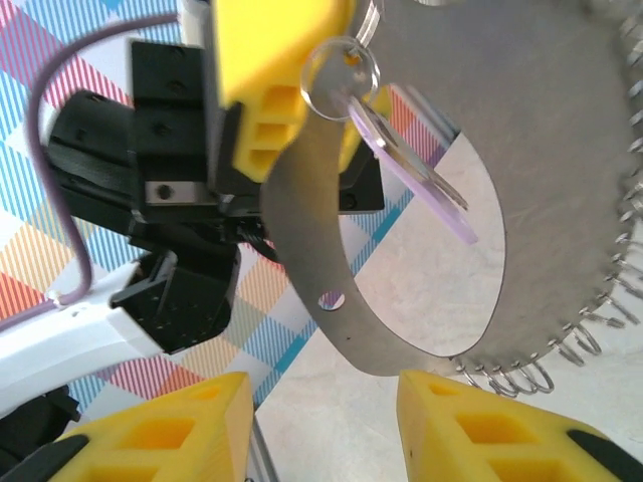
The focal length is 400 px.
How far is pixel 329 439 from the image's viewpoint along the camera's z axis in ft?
1.89

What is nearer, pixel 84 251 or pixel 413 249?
pixel 84 251

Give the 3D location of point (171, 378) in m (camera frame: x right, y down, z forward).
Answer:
(-0.280, 0.261, 0.756)

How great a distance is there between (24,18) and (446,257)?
72.8cm

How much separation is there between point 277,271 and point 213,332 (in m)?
0.53

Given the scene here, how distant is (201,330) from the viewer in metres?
0.26

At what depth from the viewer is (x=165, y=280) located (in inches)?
9.63

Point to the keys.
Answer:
(413, 178)

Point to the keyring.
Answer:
(563, 201)

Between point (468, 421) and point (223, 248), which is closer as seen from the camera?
point (468, 421)

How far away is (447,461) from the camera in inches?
2.33

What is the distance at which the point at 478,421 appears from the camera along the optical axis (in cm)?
7.0

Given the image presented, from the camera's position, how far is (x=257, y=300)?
2.586 ft

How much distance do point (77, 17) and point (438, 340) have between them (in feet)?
2.36

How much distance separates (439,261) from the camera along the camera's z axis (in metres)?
0.63

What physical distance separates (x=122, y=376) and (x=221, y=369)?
0.18 meters

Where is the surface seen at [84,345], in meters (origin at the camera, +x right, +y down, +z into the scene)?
(-0.159, 0.071, 0.269)

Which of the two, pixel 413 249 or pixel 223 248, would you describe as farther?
pixel 413 249

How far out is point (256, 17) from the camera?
9.5 cm
